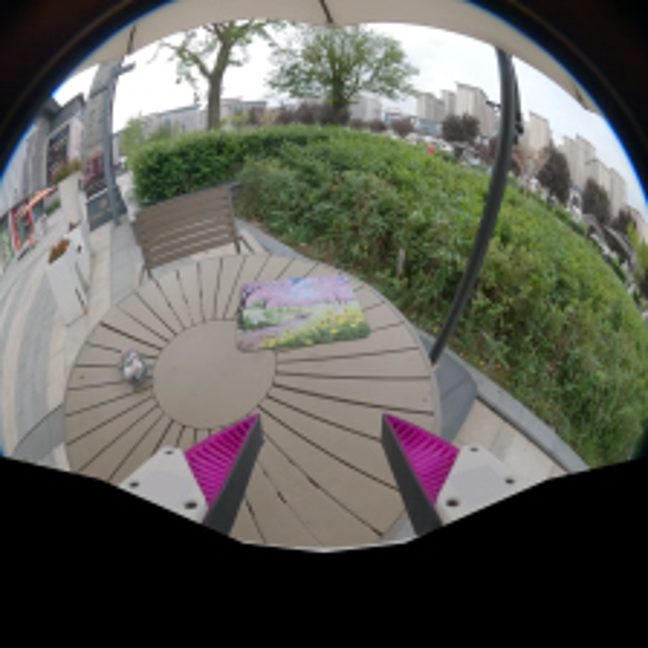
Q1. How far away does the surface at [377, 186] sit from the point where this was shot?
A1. 5.9 feet

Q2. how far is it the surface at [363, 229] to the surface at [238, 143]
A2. 8.5 feet

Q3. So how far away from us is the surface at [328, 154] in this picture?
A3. 8.5 feet

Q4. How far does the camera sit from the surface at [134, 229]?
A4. 8.2 feet

